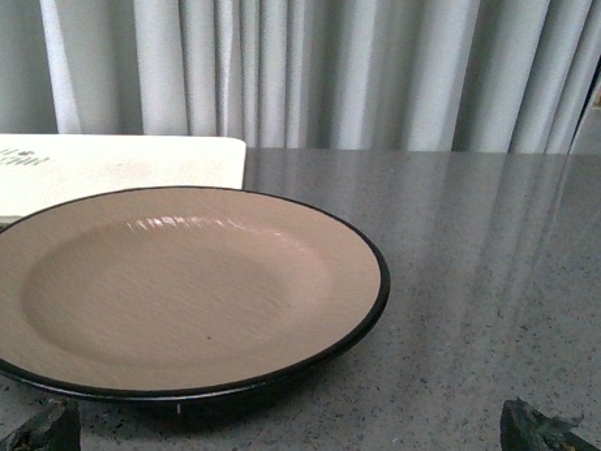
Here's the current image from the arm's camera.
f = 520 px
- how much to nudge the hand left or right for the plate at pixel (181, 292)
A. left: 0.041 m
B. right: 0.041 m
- A. left: 0.041 m
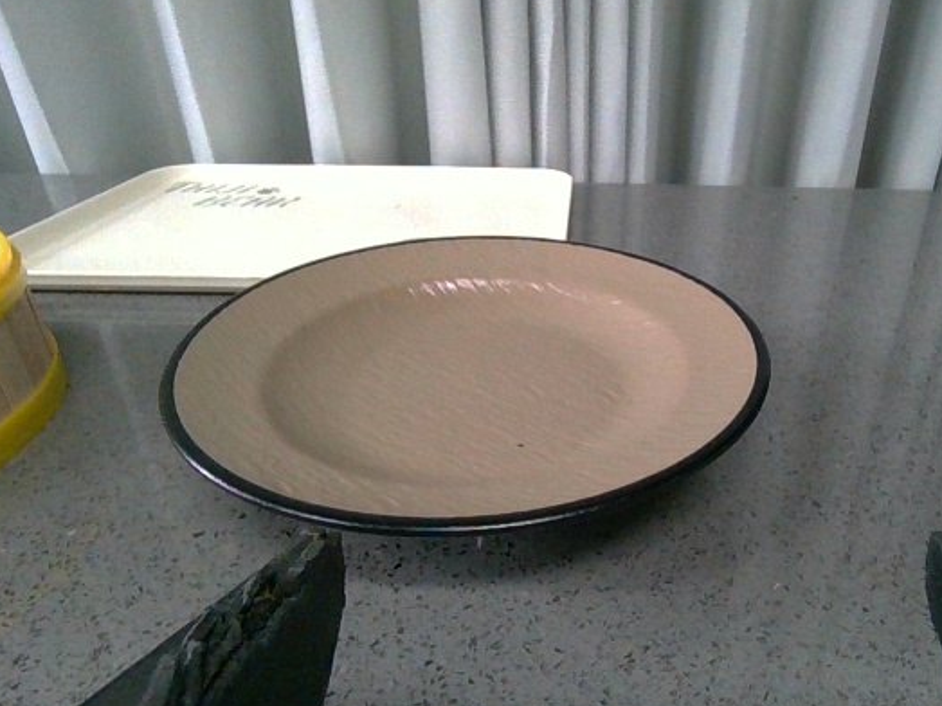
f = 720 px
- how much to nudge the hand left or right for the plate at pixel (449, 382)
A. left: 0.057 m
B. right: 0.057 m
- A. left: 0.057 m
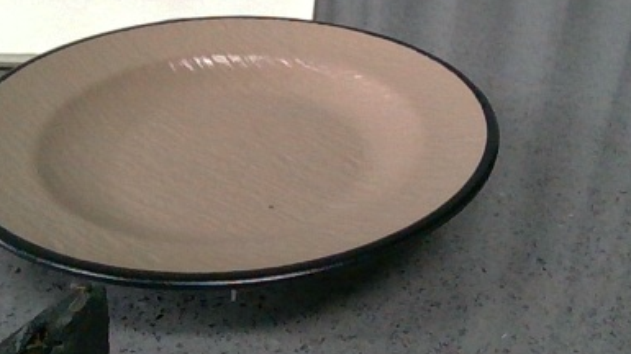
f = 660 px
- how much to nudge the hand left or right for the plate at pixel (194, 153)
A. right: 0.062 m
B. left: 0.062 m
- B. left: 0.062 m
